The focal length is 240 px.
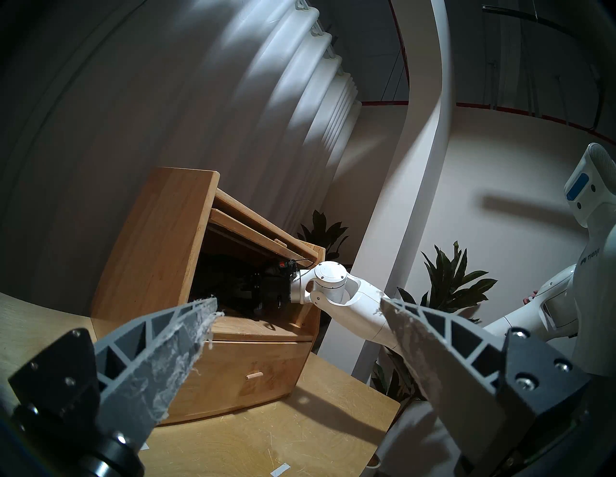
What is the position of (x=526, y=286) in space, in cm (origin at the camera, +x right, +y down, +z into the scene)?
(152.0, 33.7, 134.2)

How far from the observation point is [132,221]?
48.1 cm

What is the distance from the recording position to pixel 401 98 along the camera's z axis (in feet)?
9.591

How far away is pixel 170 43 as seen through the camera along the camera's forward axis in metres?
0.855

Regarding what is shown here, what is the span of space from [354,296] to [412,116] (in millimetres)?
1434

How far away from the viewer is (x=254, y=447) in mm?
336

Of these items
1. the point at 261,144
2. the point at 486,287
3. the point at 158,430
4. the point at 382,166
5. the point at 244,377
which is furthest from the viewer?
the point at 382,166

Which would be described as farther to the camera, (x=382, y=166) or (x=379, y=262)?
(x=382, y=166)

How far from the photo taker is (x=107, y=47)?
658 mm

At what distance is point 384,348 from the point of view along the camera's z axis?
5.131ft

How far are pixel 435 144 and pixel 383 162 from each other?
771 millimetres

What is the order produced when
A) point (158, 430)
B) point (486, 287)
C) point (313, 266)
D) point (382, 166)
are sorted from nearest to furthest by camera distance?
point (158, 430), point (313, 266), point (486, 287), point (382, 166)

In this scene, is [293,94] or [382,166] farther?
[382,166]

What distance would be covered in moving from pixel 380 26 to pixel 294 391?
12.424ft

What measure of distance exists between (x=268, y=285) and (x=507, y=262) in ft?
5.799

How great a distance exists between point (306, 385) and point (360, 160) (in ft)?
6.796

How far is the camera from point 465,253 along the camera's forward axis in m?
1.248

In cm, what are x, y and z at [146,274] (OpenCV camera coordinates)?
(-26.2, 6.3, 36.8)

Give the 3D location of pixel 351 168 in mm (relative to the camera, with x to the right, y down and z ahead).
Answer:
(470, -676, 2271)

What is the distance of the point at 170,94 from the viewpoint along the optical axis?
937mm

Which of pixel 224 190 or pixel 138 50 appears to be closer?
pixel 138 50

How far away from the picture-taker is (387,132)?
2238 mm

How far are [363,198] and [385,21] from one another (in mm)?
2404
